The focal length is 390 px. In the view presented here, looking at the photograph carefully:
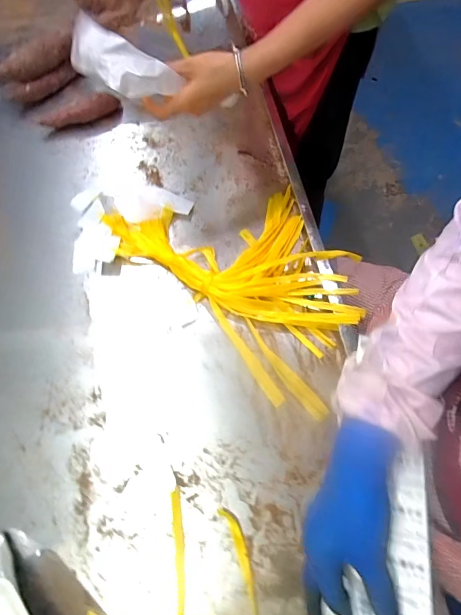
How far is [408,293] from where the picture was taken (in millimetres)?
355

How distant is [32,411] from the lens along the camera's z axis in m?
0.58

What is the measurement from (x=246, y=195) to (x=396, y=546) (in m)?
0.55

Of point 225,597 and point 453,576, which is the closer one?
point 453,576

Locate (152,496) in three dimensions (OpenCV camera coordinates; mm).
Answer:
(-108, 260, 543)

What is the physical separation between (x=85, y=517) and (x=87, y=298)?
32.2 centimetres

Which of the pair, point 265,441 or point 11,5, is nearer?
point 265,441

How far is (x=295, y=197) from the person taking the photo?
2.208ft

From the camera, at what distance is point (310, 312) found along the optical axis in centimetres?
60.4

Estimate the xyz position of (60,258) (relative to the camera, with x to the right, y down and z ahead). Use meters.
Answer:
(-0.298, -0.088, 0.662)

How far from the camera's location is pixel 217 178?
0.71 meters

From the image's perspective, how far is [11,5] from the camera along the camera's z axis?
844 millimetres

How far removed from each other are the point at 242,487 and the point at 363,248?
124.8cm

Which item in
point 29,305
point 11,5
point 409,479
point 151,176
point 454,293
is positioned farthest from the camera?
point 11,5

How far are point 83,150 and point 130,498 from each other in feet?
2.04

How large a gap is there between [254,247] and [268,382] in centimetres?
21.8

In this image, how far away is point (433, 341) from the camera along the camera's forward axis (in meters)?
0.34

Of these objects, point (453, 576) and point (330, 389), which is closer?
point (453, 576)

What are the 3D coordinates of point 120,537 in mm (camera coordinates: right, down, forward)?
(-148, 308, 526)

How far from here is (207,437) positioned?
56.5 cm

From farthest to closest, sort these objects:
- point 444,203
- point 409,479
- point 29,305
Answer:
point 444,203 → point 29,305 → point 409,479

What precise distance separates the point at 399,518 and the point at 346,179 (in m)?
1.42

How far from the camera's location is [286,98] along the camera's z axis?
33.99 inches
